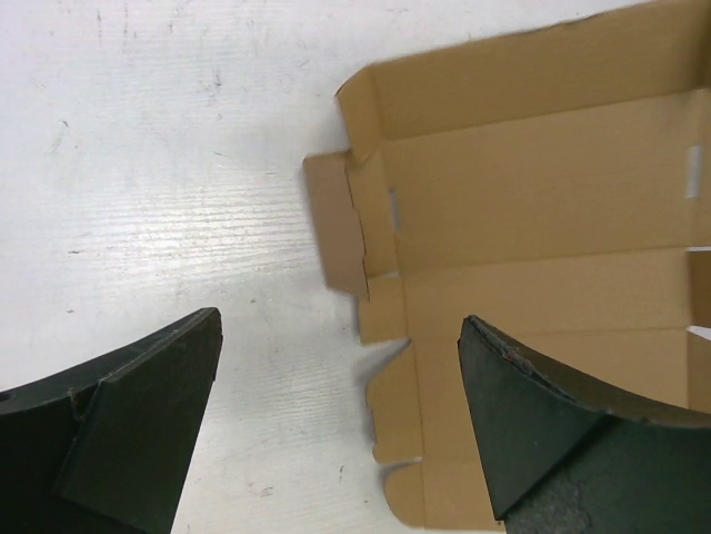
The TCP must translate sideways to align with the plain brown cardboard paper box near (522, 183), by 116 millimeters right.
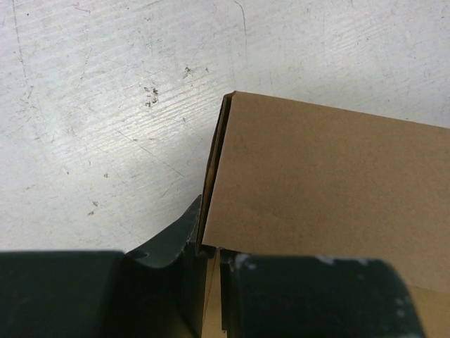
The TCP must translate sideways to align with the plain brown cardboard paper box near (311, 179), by 31 millimeters right.
